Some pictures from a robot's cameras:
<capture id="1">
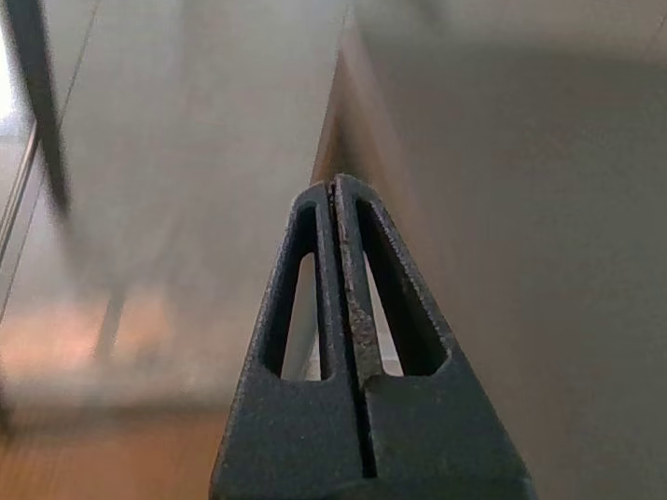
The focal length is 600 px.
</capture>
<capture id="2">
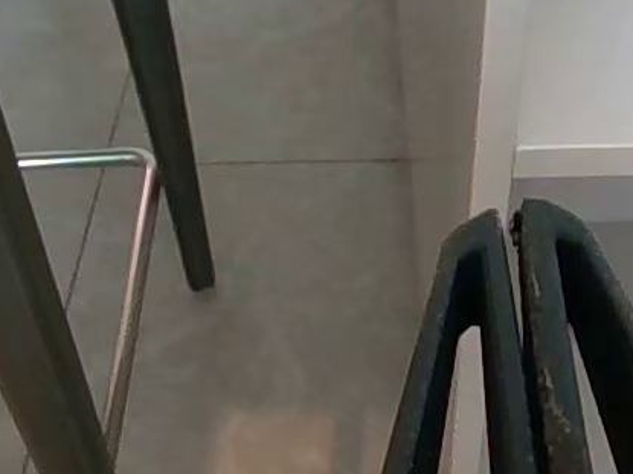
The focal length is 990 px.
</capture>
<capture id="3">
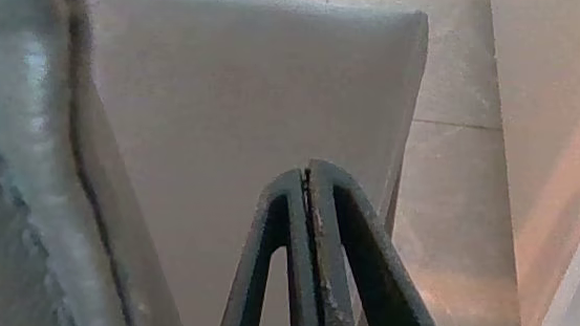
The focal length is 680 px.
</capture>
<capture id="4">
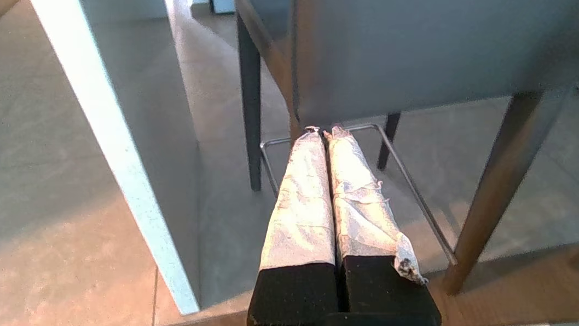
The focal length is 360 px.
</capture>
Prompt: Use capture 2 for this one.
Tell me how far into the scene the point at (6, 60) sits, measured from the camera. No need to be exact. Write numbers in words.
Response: one thousand three hundred eighty-seven millimetres

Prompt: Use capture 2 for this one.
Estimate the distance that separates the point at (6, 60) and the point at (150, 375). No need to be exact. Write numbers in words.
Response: six hundred twenty-five millimetres

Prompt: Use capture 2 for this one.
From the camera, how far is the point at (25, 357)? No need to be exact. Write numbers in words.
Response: five hundred eleven millimetres

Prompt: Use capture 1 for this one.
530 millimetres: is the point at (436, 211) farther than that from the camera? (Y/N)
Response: N

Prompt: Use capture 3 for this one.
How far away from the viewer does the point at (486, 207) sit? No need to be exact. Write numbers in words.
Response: one thousand one hundred thirty-five millimetres

